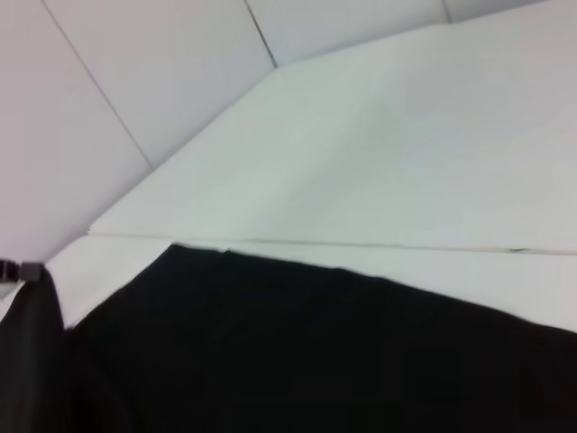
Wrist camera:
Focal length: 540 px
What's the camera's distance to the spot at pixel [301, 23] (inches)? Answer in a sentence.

The spot at pixel [301, 23] has a depth from the camera of 43.0 inches.

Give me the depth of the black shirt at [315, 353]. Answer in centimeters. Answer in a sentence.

The black shirt at [315, 353] has a depth from the camera of 41.4 centimeters.

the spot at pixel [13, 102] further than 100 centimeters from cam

no

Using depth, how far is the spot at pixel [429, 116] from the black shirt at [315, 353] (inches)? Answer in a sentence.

A string stretched from the spot at pixel [429, 116] to the black shirt at [315, 353] would measure 14.8 inches.

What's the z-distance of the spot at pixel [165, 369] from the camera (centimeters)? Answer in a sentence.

The distance from the camera to the spot at pixel [165, 369] is 48.1 centimeters.

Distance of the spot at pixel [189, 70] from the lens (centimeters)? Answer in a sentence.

The distance between the lens and the spot at pixel [189, 70] is 104.6 centimeters.

